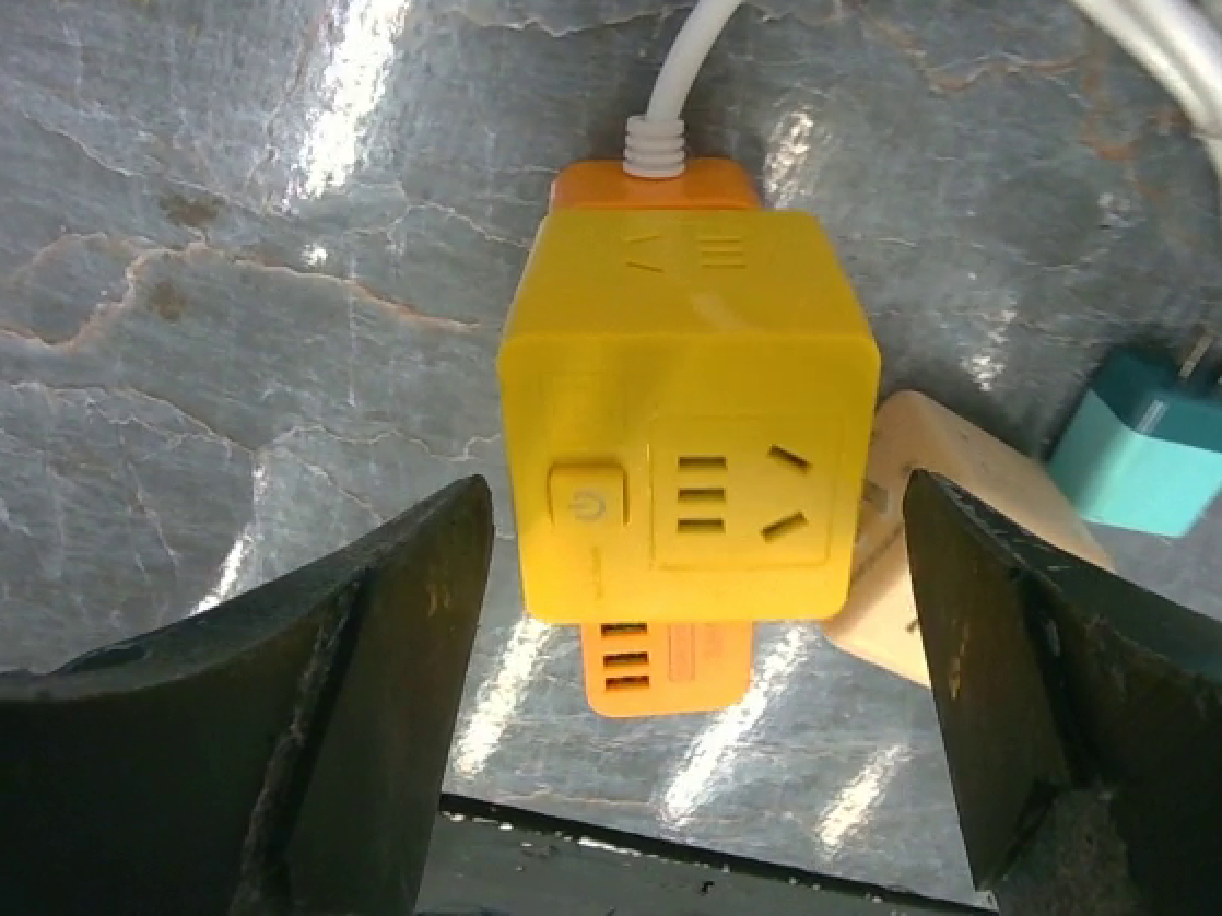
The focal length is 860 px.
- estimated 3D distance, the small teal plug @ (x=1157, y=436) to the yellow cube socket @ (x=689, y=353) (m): 0.158
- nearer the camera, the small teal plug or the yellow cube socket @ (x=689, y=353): yellow cube socket
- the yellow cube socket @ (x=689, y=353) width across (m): 0.058
